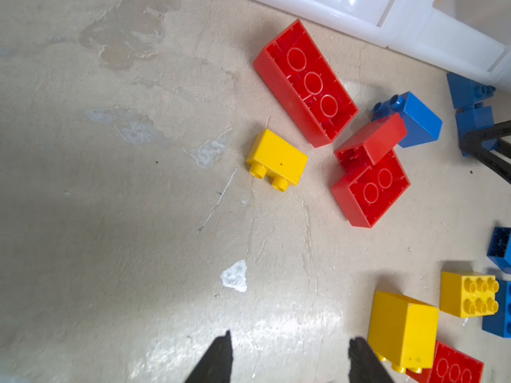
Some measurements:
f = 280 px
Q1. Viewing the camera frame through a mirror by mistake, on which side of the gripper would the blue square lego located at x=424, y=124 seem to be, right or left?
(A) left (B) right
A1. (A)

Q2. If this photo were rotated 180 degrees, would the red lego located at x=293, y=69 end up to the right or left of the blue square lego located at x=424, y=124?
(A) right (B) left
A2. (A)

